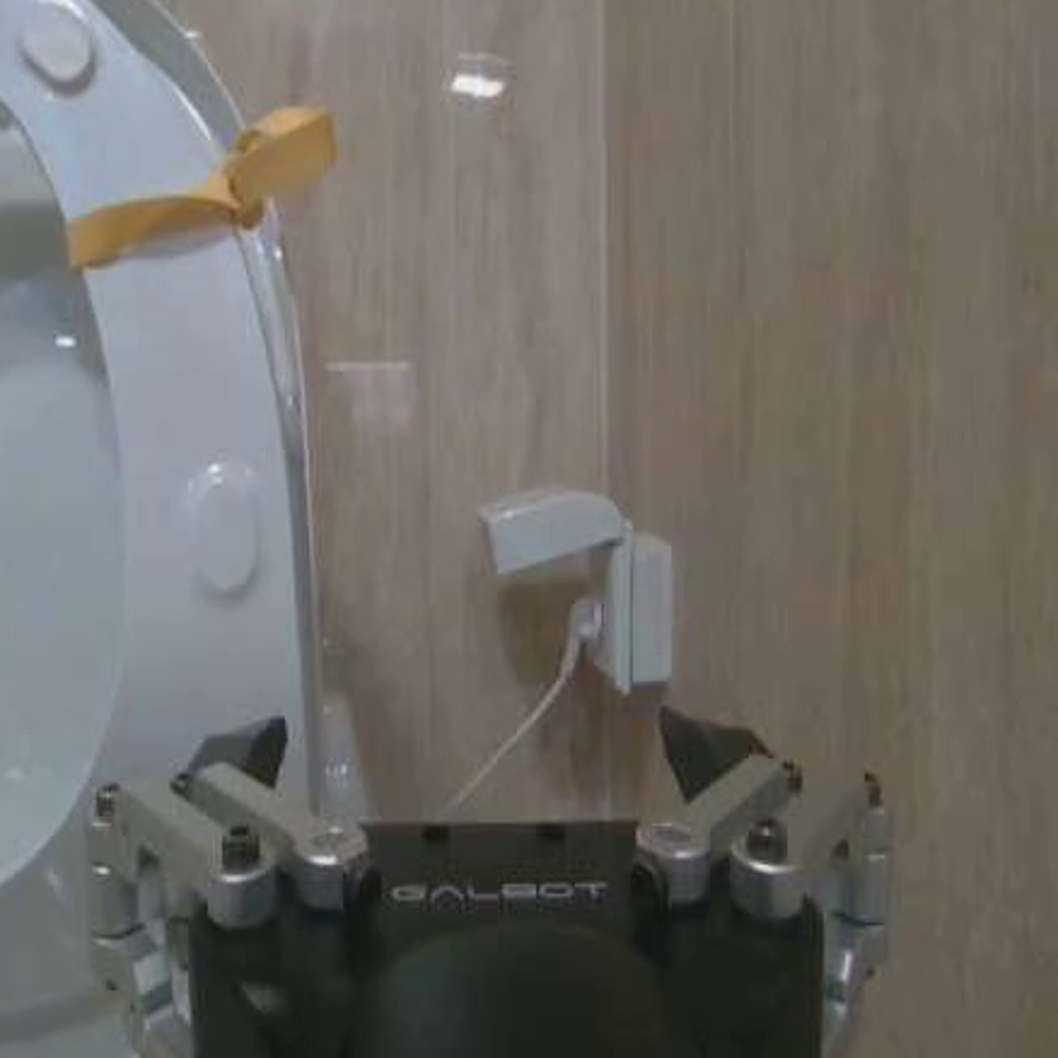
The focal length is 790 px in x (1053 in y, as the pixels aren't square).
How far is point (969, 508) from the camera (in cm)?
39.0
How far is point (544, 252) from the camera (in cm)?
78.9
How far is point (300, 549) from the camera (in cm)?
35.4
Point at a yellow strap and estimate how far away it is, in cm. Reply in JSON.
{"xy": [286, 150], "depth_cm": 37.4}
